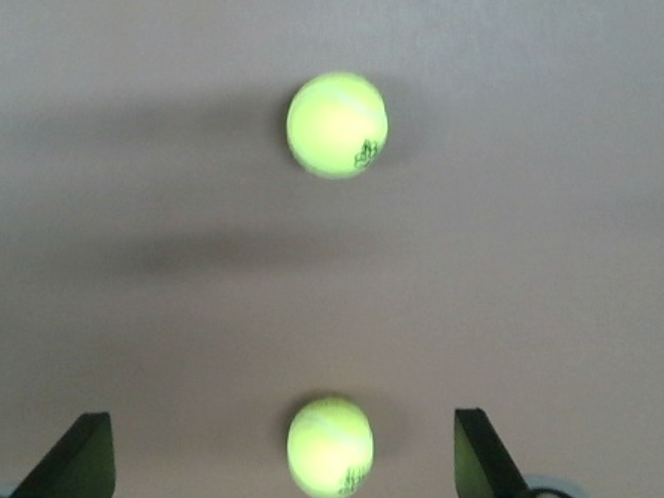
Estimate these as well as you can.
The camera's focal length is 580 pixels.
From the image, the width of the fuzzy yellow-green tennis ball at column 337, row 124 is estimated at 65mm.
